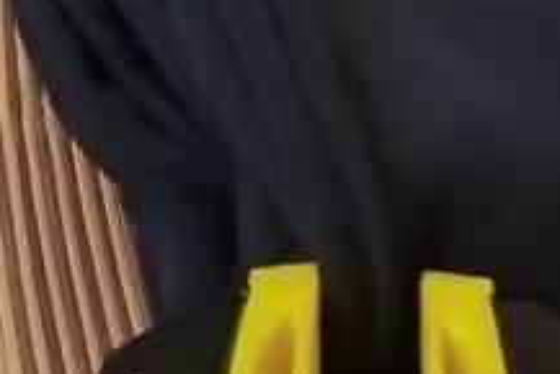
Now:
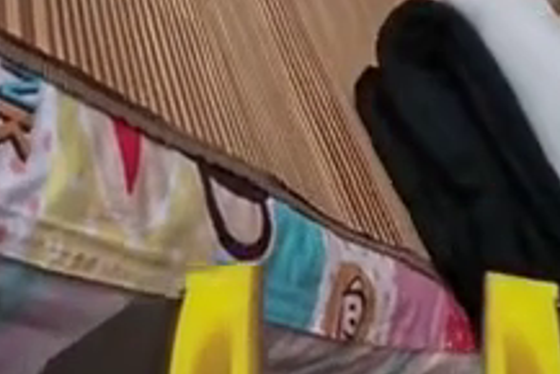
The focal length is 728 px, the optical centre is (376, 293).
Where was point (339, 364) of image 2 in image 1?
out of view
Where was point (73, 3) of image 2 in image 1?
[84, 332]
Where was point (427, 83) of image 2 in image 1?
out of view
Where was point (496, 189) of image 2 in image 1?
out of view
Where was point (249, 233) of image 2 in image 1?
out of view
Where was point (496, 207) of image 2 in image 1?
out of view
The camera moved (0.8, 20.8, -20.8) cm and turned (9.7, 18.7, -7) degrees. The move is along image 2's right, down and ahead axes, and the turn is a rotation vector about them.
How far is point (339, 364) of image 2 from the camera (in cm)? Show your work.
Match in image 1: out of view, so can't triangulate
Depth ≈ 66.6 cm
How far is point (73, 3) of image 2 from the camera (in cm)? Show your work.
Match in image 1: (84, 332)
Lens distortion: too large to triangulate
Depth ≈ 39.9 cm
